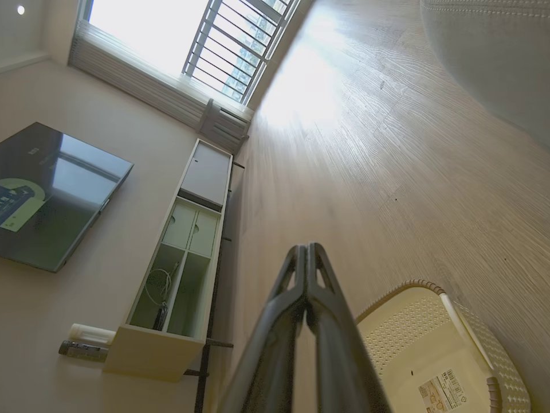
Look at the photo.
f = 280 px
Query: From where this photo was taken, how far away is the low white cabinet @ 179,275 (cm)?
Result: 160.2cm.
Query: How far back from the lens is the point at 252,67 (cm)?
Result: 370.5cm.
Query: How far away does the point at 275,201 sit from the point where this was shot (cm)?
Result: 169.2cm.
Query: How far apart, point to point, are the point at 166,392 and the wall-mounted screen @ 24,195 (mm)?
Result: 1405mm.
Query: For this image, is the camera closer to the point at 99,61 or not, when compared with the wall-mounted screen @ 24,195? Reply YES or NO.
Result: NO.
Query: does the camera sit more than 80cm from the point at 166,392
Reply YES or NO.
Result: YES.
